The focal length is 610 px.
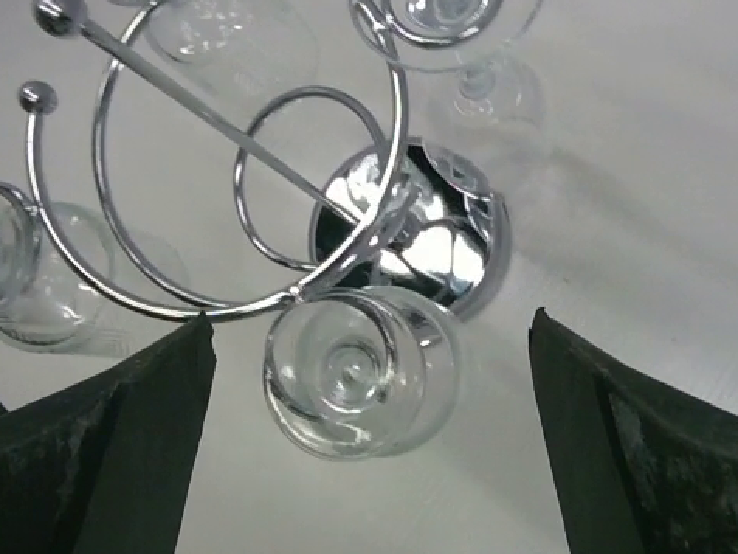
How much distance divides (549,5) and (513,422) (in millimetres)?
303

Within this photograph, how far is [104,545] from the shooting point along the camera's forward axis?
0.315ft

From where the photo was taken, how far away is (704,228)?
380mm

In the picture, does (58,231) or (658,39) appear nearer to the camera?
(58,231)

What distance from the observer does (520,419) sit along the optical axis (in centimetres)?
40.0

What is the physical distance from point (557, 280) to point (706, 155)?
12.7 cm

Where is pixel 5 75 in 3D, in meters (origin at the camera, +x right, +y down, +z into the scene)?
(-0.362, -0.201, 0.610)

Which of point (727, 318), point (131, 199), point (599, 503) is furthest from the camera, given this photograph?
point (131, 199)

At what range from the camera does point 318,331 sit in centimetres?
20.9

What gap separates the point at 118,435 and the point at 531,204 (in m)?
0.363

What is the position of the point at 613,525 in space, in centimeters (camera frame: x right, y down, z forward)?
(3.8, 3.9, 9.4)

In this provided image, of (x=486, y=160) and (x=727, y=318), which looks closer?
(x=727, y=318)

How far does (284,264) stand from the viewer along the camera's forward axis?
0.471 metres

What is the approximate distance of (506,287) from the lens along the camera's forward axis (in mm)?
416

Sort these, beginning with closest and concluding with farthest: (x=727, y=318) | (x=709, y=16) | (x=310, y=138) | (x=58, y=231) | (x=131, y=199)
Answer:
(x=58, y=231) < (x=727, y=318) < (x=709, y=16) < (x=310, y=138) < (x=131, y=199)

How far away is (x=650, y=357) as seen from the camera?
0.380m

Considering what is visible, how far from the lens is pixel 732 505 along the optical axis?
5.9 centimetres

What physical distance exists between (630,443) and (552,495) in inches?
13.09

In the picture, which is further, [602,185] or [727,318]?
[602,185]

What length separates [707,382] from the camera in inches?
14.45

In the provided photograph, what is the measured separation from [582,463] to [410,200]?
1.086 ft

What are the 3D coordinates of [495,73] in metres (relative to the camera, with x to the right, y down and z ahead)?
(0.094, -0.151, 0.443)

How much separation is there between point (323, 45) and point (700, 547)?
1.601 feet
